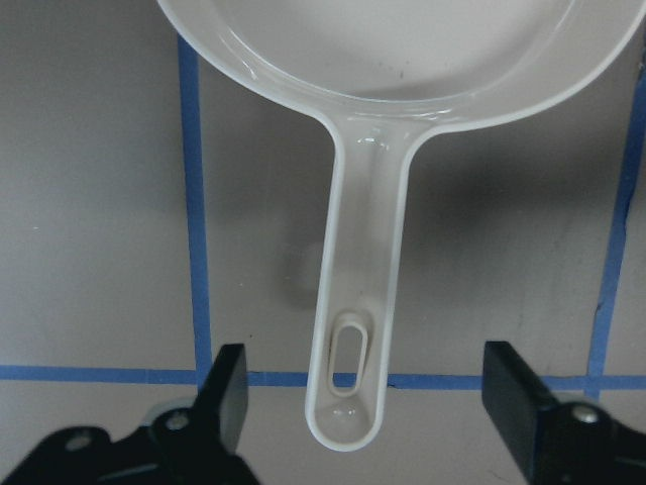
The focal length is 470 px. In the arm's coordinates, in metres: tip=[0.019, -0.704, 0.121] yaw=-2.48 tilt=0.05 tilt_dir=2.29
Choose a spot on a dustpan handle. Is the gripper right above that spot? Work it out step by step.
Dustpan handle: pixel (353, 303)
Spot straight below the gripper: (360, 310)
Offset right in the image ≈ -0.003 m
Offset up in the image ≈ 0.003 m
Image right, in the arm's axes = (cos(yaw), sin(yaw)) = (cos(-2.48), sin(-2.48)) = (-0.789, -0.614)
Image up, in the arm's axes = (-sin(yaw), cos(yaw)) = (0.614, -0.789)
Move = offset right × image right + offset up × image up = -0.003 × (-0.789, -0.614) + 0.003 × (0.614, -0.789) = (0.004, -0.001) m
Goal = tip + move = (0.019, -0.704) + (0.004, -0.001) = (0.023, -0.705) m
Length of the move = √(0.004² + (-0.001)²) = 0.004 m
Lined up (within 0.02 m)? 0.004 < 0.02, so yes
